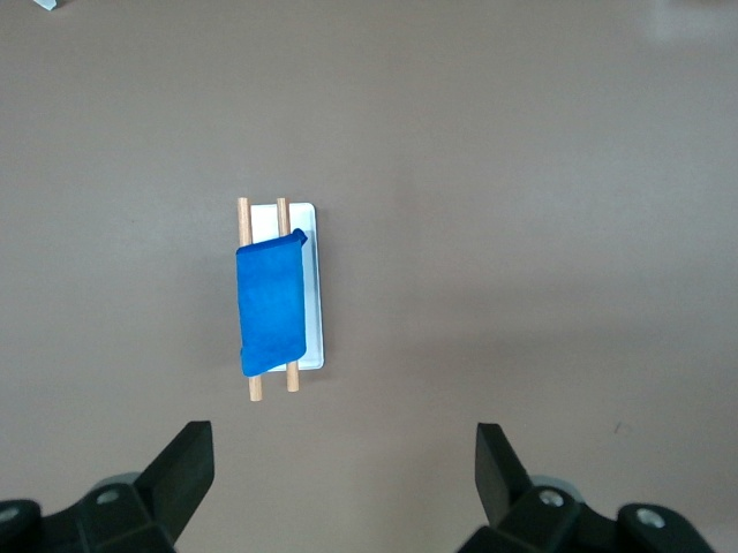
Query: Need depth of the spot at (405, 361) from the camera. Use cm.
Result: roughly 66.8 cm
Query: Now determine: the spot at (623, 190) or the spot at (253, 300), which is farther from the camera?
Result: the spot at (623, 190)
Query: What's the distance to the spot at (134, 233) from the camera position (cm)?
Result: roughly 64.0 cm
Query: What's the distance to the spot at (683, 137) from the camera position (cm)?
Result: roughly 66.1 cm
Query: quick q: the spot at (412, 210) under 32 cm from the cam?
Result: no
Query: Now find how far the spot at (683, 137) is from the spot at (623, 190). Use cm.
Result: roughly 11.9 cm
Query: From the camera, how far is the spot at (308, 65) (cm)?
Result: roughly 63.3 cm
